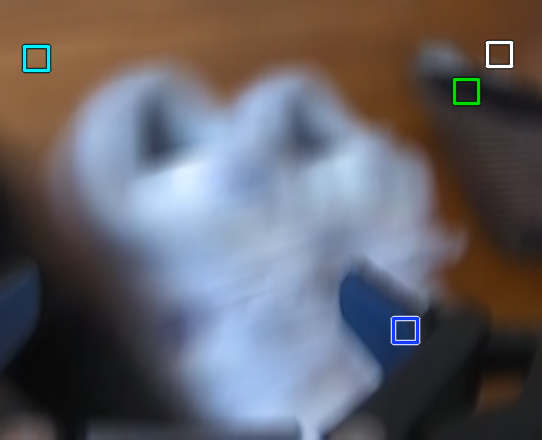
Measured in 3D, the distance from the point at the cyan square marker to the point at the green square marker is 38.3 centimeters.
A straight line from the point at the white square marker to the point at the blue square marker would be 70.0 centimeters long.
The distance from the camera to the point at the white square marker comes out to 70.7 centimeters.
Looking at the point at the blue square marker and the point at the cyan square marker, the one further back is the point at the cyan square marker.
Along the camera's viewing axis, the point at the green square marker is 52.1 centimeters out.
